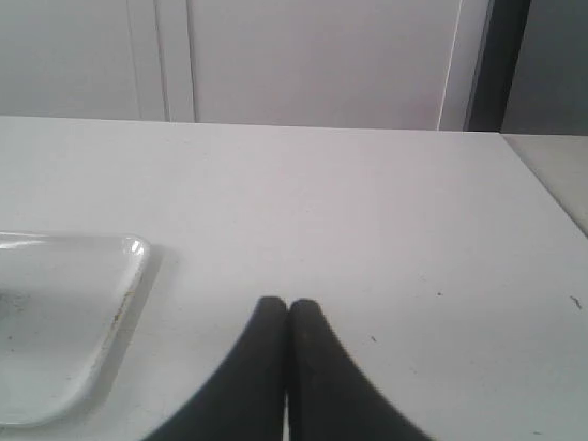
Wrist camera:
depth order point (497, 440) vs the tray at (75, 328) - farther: tray at (75, 328)
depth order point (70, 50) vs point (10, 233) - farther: point (70, 50)
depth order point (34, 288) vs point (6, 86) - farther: point (6, 86)
